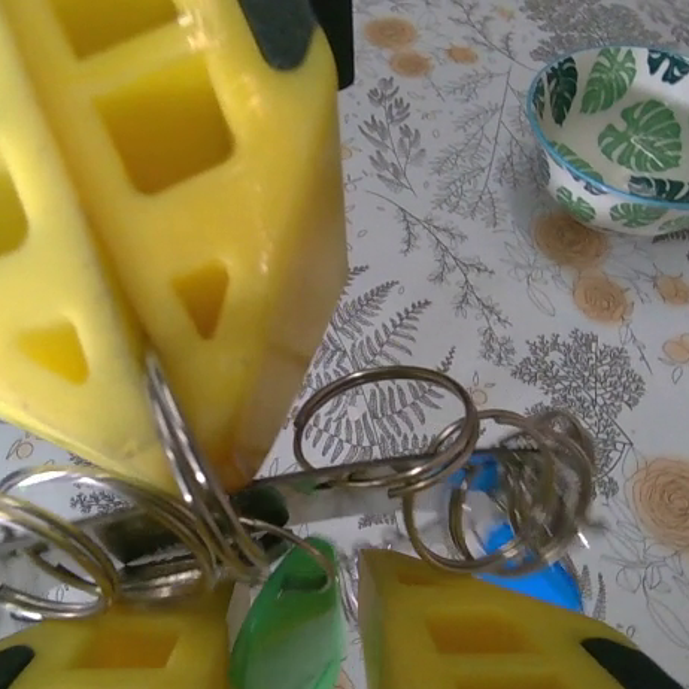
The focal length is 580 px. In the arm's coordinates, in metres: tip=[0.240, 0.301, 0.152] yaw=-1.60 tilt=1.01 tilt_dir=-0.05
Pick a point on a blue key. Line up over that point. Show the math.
Blue key: pixel (543, 583)
Going straight down, the gripper lands at: (295, 662)
Offset right in the image ~ 0.093 m
Offset up in the image ~ 0.024 m
Image right, in the arm's axes = (cos(yaw), sin(yaw)) = (cos(-1.60), sin(-1.60)) = (-0.029, -1.000)
Image up, in the arm's axes = (-sin(yaw), cos(yaw)) = (1.000, -0.029)
Move = offset right * image right + offset up * image up = 0.093 * (-0.029, -1.000) + 0.024 * (1.000, -0.029) = (0.021, -0.094) m
Target = tip + move = (0.240, 0.301) + (0.021, -0.094) = (0.261, 0.207) m
Length of the move = sqrt(0.021**2 + (-0.094)**2) = 0.096 m
Already lined up (within 0.02 m)? 0.096 >= 0.02, so no
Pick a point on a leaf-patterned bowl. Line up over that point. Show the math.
Leaf-patterned bowl: pixel (643, 129)
Going straight down, the gripper lands at: (295, 662)
Offset right in the image ~ 0.203 m
Offset up in the image ~ 0.264 m
Image right, in the arm's axes = (cos(yaw), sin(yaw)) = (cos(-1.60), sin(-1.60)) = (-0.029, -1.000)
Image up, in the arm's axes = (-sin(yaw), cos(yaw)) = (1.000, -0.029)
Move = offset right * image right + offset up * image up = 0.203 * (-0.029, -1.000) + 0.264 * (1.000, -0.029) = (0.258, -0.211) m
Target = tip + move = (0.240, 0.301) + (0.258, -0.211) = (0.498, 0.090) m
Length of the move = sqrt(0.258**2 + (-0.211)**2) = 0.333 m
Already lined up (within 0.02 m)? 0.333 >= 0.02, so no
